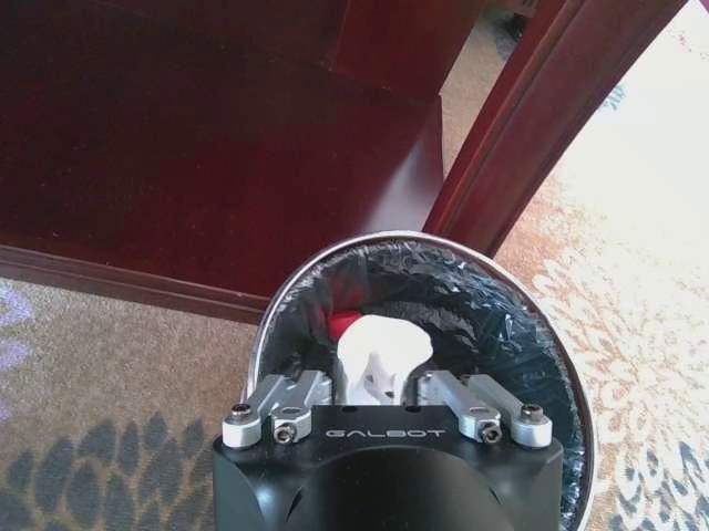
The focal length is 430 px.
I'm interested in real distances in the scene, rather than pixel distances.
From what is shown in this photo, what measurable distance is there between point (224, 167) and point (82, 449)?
1.148 ft

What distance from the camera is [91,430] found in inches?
16.90

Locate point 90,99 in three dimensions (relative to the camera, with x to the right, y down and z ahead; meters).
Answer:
(-0.335, -0.218, 0.552)

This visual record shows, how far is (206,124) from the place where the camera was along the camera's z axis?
0.581 meters

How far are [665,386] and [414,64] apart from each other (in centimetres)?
60.8

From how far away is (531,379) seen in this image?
31.3 centimetres

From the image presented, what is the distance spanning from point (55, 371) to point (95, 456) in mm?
101

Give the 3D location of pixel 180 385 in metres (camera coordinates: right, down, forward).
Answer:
(-0.187, 0.129, 0.472)

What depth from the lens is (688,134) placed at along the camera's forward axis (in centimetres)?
102.6

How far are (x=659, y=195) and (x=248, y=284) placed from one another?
2.770ft

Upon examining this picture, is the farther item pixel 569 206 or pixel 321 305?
pixel 569 206

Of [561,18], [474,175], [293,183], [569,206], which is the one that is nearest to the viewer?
[561,18]

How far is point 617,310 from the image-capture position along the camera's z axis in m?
0.673

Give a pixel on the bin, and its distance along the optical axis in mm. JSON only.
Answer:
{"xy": [493, 311], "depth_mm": 324}

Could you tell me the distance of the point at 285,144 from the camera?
23.69 inches

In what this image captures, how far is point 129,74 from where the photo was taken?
1.937ft

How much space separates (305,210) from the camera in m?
0.552

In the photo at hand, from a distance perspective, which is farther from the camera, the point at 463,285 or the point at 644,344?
the point at 644,344
